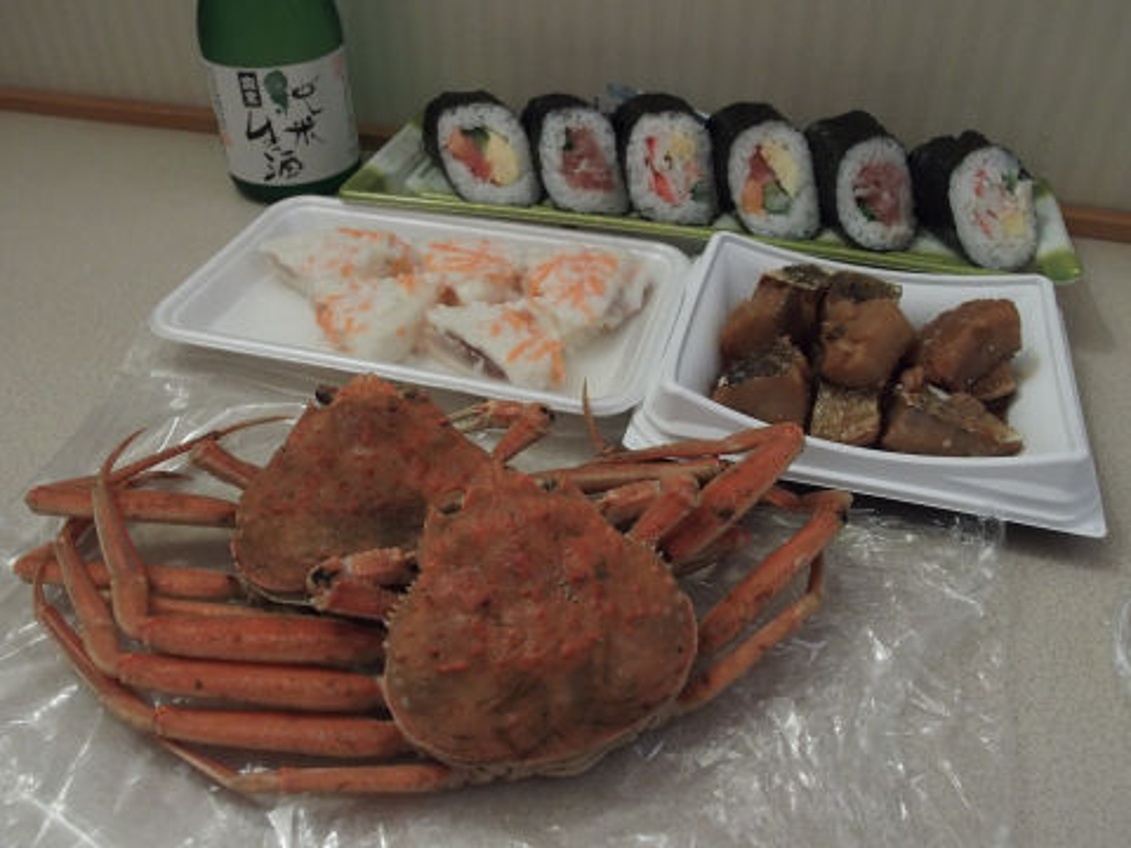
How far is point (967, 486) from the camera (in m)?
0.316
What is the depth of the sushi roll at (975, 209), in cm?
38.2
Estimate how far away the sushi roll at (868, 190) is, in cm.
40.2
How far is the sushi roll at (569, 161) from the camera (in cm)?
42.1
